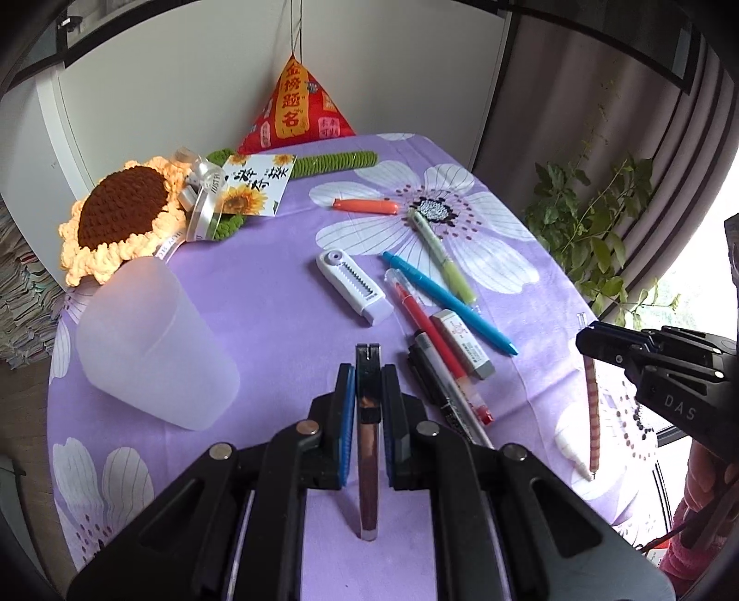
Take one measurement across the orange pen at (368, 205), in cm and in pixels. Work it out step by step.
True size ≈ 6.8 cm
Edges: (333, 203), (398, 208)
Size in the image = √((398 − 333)² + (208 − 203)²) = 65 px
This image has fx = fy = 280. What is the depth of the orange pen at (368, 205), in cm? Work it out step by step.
Depth = focal length × true size ÷ size in the image = 280 × 6.8 ÷ 65 = 29.3 cm
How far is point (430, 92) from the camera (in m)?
0.556
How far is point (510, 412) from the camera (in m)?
0.178
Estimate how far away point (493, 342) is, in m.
0.208
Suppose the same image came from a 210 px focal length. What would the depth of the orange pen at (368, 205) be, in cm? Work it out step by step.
Depth = focal length × true size ÷ size in the image = 210 × 6.8 ÷ 65 = 22.0 cm
